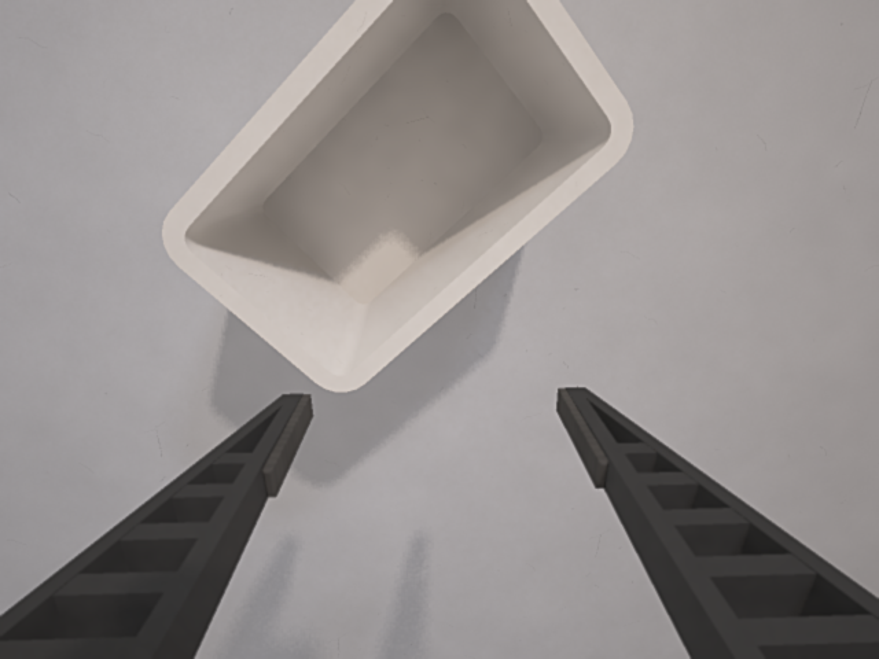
Along the gripper's pointing direction, the bin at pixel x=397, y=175 lies ahead of the fingertips by 105 millimetres.
The left/right displacement of the bin relative to the tool tip is 14 millimetres left.
Compared with the fingertips, the spot at pixel x=772, y=229 sits off to the side by 152 millimetres right.
From the hand camera's perspective, the bin is offset from the gripper centerline by 46 millimetres up.
Viewed through the wrist-mounted camera, the spot at pixel x=772, y=229 is displaced vertically from the gripper's boresight by 22 millimetres up.
My fingers reach the spot at pixel x=11, y=65 once I move 154 millimetres left, 84 millimetres up and 103 millimetres forward.
